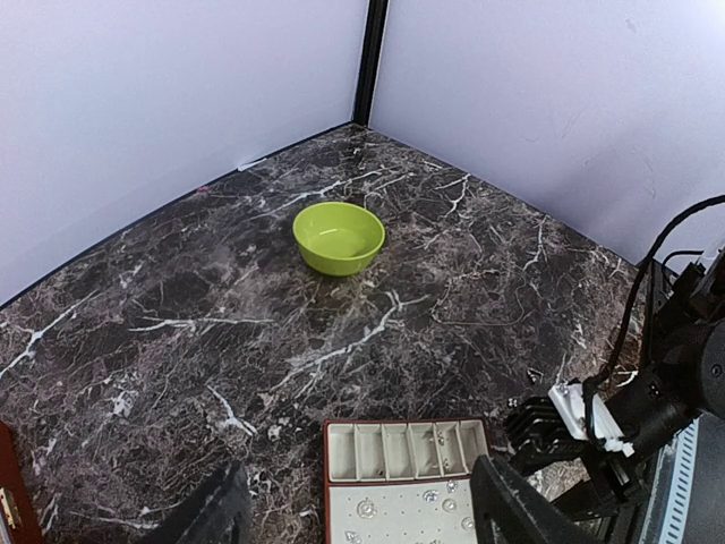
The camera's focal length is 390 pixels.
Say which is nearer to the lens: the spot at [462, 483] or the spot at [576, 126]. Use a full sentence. From the camera's viewpoint, the closer of the spot at [462, 483] and the spot at [576, 126] is the spot at [462, 483].
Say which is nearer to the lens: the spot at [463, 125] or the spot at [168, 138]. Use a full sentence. From the camera's viewpoint, the closer of the spot at [463, 125] and the spot at [168, 138] is the spot at [168, 138].
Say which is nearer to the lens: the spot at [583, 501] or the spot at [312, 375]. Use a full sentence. From the camera's viewpoint, the closer of the spot at [583, 501] and the spot at [312, 375] is the spot at [583, 501].
